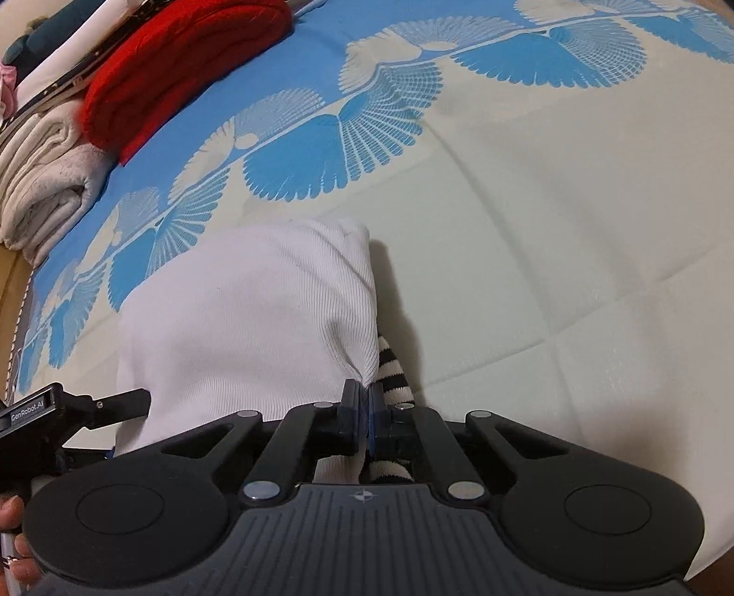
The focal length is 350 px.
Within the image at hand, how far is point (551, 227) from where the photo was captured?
19.6 cm

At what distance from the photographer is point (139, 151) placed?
2.229ft

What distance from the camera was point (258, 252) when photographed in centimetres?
18.9

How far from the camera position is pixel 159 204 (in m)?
0.46

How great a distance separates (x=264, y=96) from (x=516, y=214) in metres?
0.45

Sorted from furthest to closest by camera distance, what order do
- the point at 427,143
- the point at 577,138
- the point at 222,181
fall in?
the point at 222,181, the point at 427,143, the point at 577,138

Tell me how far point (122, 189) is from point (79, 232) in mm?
237

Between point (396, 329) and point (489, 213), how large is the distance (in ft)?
0.33

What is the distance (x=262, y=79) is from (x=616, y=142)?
0.57 metres

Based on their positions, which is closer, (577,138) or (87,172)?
(577,138)

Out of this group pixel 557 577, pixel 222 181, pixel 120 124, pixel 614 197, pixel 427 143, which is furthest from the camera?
pixel 120 124

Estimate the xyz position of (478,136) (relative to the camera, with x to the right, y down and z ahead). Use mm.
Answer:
(91, -133, 252)

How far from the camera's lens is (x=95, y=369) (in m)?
0.35

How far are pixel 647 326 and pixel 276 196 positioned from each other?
0.32m

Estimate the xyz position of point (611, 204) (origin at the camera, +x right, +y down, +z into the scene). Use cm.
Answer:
(16.3, -6.4, 18.3)

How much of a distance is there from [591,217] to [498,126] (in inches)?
4.56

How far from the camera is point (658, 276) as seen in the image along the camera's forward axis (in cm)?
15.3

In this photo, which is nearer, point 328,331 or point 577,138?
point 328,331

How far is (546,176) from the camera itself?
8.34 inches

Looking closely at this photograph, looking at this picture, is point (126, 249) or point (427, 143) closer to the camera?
point (427, 143)

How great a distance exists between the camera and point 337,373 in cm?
14.8

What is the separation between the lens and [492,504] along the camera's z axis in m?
0.05

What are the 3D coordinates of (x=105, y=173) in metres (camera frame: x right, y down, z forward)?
(-0.719, -0.352, 0.706)
